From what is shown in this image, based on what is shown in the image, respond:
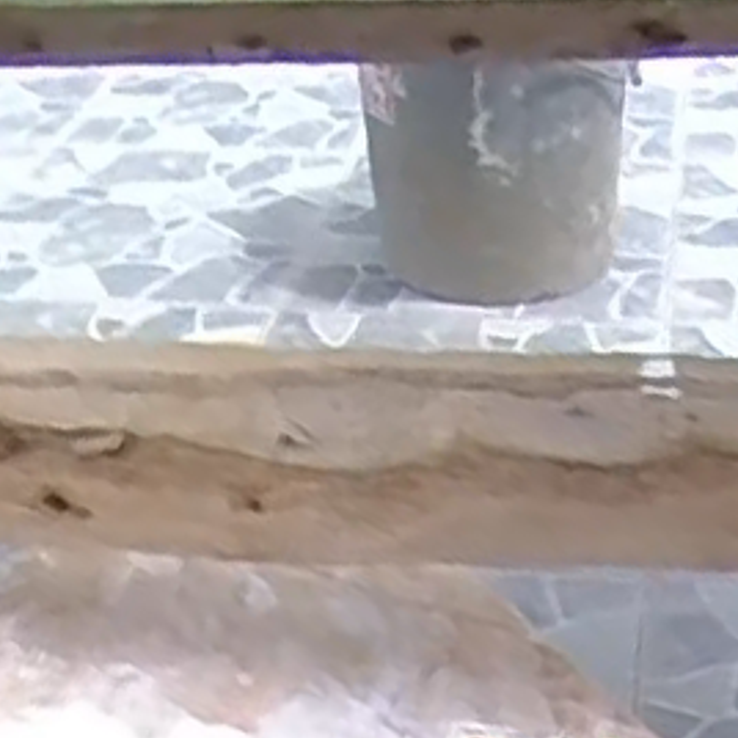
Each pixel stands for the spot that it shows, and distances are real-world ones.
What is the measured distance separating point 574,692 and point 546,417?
0.459ft

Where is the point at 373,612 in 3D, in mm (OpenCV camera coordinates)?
(2, 101, 659)

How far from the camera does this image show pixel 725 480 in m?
0.528

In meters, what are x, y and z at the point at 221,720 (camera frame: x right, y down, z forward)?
(-0.055, 0.132, 0.607)

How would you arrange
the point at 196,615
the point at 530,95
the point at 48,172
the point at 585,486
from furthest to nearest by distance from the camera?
the point at 48,172, the point at 530,95, the point at 196,615, the point at 585,486

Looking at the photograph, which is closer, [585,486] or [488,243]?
[585,486]

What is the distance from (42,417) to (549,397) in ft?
0.585

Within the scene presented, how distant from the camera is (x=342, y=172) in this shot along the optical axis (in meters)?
1.899

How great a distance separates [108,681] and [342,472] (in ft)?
0.457

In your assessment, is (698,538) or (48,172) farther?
(48,172)

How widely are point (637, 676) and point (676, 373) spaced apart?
603 millimetres

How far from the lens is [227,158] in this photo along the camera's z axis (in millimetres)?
1874

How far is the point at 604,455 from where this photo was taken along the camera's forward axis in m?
0.535

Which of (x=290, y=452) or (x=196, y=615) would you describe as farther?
(x=196, y=615)

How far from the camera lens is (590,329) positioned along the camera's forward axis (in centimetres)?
149.2

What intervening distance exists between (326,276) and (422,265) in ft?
0.339

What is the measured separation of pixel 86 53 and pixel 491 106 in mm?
383

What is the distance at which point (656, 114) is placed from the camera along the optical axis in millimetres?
1924

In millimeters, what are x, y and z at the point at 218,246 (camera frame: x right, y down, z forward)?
(-159, -131, 1691)

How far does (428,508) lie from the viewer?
555mm

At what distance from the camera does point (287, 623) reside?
651mm

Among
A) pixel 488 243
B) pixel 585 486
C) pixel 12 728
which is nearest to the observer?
pixel 585 486

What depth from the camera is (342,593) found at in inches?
26.23
